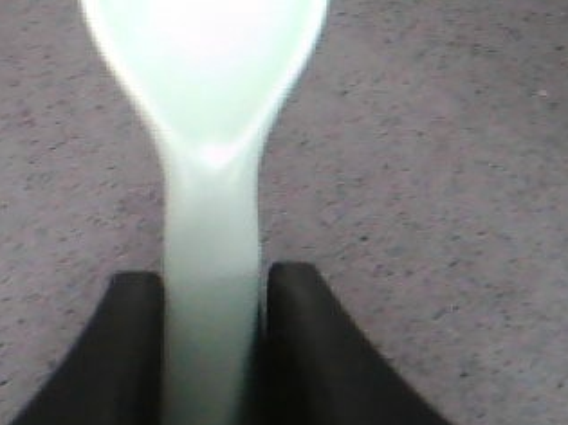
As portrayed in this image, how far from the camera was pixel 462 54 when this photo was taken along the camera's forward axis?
51.5 centimetres

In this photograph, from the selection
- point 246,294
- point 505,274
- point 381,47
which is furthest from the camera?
point 381,47

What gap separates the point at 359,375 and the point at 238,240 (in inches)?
1.31

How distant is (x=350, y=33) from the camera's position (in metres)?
0.519

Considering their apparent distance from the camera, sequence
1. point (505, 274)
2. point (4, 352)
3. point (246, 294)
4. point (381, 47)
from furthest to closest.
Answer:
point (381, 47) > point (505, 274) > point (4, 352) > point (246, 294)

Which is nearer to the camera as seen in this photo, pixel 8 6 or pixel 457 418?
pixel 457 418

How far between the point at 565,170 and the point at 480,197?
49mm

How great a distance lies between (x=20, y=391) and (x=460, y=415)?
7.52 inches

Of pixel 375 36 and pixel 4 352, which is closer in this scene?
pixel 4 352

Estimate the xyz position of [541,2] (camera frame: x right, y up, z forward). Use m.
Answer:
(0.153, 0.125, 0.539)

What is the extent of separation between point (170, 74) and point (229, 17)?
0.036ft

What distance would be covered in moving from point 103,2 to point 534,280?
363 mm

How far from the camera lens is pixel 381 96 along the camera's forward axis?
1.629ft

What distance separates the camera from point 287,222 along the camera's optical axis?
1.482 ft

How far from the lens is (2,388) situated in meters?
0.399

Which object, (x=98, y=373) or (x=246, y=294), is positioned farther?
(x=246, y=294)

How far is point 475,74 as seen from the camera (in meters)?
0.508

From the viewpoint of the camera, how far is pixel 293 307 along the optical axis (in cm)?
10.6

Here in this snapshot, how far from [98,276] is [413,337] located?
149 mm

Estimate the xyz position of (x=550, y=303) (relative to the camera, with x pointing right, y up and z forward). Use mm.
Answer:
(123, -41, 439)

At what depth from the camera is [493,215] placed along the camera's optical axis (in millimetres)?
461

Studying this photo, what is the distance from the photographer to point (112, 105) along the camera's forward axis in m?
0.482

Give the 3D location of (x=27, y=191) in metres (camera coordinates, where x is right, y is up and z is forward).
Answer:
(-0.131, 0.010, 0.451)
